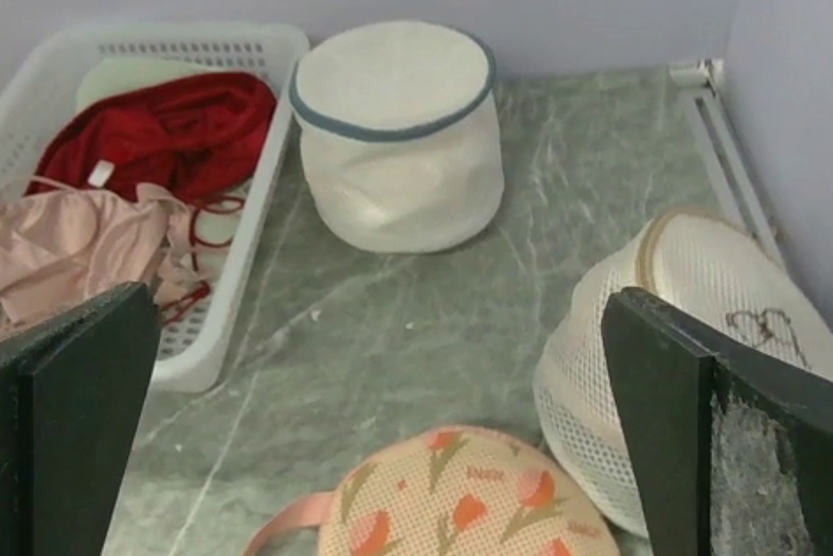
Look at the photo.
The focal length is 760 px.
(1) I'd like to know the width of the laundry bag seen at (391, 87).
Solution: 15.4 cm.
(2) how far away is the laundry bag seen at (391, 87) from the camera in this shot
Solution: 59.8 cm.
